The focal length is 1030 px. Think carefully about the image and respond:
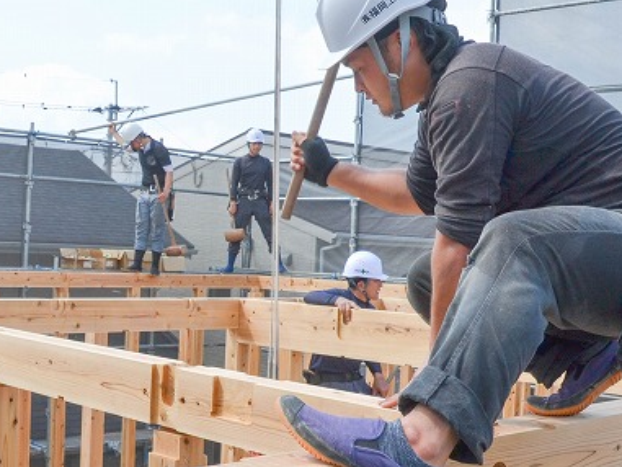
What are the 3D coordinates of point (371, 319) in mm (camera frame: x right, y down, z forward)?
(313, 451, 5449)

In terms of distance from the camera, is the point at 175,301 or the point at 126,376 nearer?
the point at 126,376

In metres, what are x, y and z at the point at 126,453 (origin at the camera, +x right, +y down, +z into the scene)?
(-1.25, 1.49, 6.84)

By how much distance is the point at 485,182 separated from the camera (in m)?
2.56

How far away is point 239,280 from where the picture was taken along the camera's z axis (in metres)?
12.0

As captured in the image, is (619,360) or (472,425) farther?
(619,360)

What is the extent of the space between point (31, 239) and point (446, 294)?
17426 millimetres

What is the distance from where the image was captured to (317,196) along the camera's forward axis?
18.3 m

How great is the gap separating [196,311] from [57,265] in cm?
861

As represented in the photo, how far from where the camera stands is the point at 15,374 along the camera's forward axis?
381 cm

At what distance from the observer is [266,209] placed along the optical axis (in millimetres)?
15593

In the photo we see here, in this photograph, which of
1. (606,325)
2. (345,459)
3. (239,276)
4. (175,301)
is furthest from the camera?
(239,276)

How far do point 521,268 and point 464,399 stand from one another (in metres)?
0.33

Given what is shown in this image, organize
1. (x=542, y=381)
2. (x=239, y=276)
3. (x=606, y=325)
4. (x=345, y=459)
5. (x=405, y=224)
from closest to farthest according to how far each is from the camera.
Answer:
(x=345, y=459) < (x=606, y=325) < (x=542, y=381) < (x=239, y=276) < (x=405, y=224)

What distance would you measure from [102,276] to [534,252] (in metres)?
9.68

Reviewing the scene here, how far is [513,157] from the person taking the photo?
2.75m

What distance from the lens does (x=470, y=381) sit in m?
2.17

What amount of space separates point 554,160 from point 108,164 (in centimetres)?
1983

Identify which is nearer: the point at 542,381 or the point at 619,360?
the point at 619,360

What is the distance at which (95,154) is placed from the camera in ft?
87.6

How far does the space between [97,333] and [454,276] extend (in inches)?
168

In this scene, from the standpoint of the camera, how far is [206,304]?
6.37 meters

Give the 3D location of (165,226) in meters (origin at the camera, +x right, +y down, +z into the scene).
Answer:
(-1.87, -0.10, 13.16)
